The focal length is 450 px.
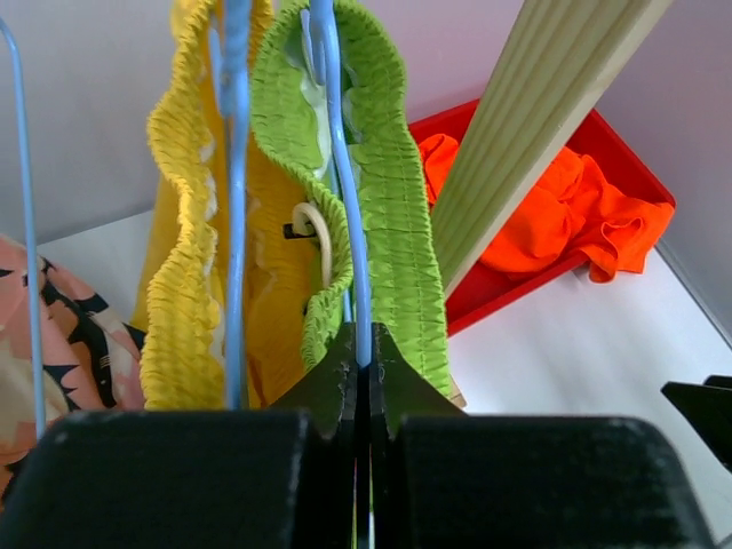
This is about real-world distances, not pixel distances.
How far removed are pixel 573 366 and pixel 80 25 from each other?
67.0 centimetres

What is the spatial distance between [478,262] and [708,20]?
438mm

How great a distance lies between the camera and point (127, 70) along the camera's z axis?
0.451 metres

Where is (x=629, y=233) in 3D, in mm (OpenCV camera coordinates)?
(355, -53, 599)

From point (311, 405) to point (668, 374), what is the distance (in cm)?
69.4

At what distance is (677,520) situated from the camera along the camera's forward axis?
0.095 feet

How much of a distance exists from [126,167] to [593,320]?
66.1cm

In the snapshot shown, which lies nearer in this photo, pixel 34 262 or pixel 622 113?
pixel 34 262

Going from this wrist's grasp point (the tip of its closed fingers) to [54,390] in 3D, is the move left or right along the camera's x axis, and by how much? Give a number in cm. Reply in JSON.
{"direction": "left", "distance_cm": 24.5}

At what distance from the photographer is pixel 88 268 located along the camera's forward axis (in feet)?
1.912

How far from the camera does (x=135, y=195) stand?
0.604 meters

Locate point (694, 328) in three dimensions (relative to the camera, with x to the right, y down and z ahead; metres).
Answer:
(0.481, 0.082, 0.646)

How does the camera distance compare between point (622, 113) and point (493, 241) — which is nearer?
point (493, 241)

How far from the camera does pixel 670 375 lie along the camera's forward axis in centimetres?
61.2

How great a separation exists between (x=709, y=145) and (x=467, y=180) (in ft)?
1.928

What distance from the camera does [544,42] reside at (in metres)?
0.175

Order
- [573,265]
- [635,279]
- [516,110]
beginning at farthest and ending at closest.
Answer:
[635,279] > [573,265] > [516,110]

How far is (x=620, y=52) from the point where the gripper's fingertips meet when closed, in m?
0.132

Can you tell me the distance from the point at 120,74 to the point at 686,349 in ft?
2.612

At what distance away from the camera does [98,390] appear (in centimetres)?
44.3

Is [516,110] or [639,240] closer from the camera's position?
[516,110]

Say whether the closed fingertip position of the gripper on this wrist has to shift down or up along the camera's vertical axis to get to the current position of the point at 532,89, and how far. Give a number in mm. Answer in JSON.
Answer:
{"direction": "up", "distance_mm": 97}

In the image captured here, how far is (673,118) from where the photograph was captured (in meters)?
0.670

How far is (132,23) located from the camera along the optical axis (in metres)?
0.414

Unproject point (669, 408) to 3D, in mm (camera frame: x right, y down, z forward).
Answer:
(408, 184, 593)

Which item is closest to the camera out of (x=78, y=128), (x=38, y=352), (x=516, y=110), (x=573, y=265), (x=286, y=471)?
(x=286, y=471)

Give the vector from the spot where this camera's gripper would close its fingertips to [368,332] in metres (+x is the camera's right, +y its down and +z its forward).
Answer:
(0.002, -0.002, -0.028)
